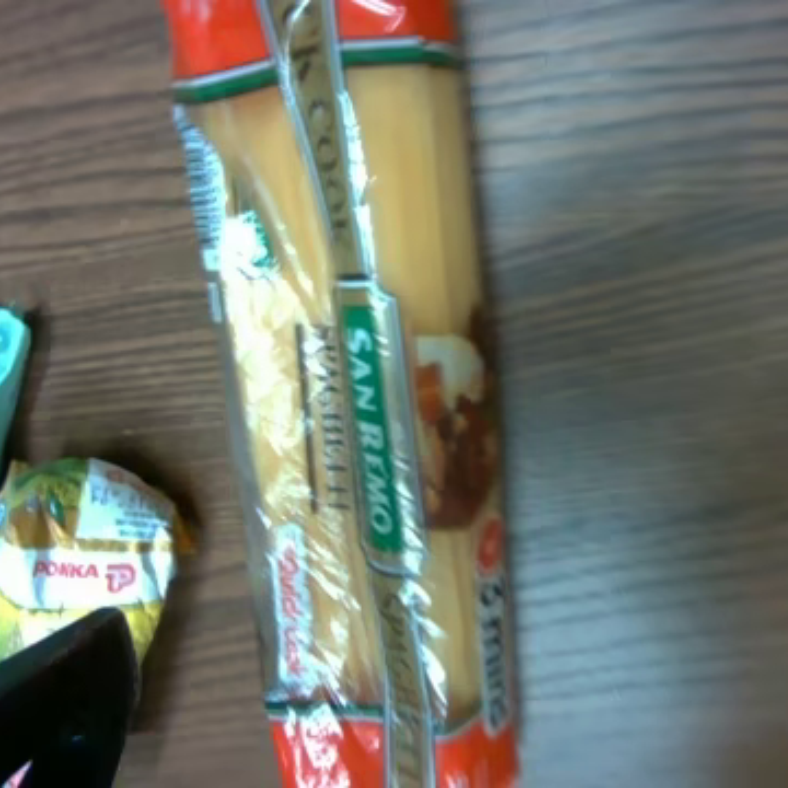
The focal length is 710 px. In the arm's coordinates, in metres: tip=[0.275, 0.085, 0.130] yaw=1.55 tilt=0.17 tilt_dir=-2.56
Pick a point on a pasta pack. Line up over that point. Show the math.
Pasta pack: at (318, 84)
Going straight down, the gripper lands at: (509, 382)
Error right in the picture ≈ -0.045 m
Error up in the picture ≈ 0.082 m
Picture right, in the arm's axes = (cos(yaw), sin(yaw)) = (cos(1.55), sin(1.55)) = (0.021, 1.000)
Picture up, in the arm's axes = (-sin(yaw), cos(yaw)) = (-1.000, 0.021)
Move = error right · picture right + error up · picture up = -0.045 · (0.021, 1.000) + 0.082 · (-1.000, 0.021) = (-0.083, -0.043) m
New position = tip + move = (0.275, 0.085) + (-0.083, -0.043) = (0.192, 0.042) m
Distance to move = √((-0.083)² + (-0.043)²) = 0.093 m
Lined up before the move (within 0.02 m)? 0.093 ≥ 0.02, so no
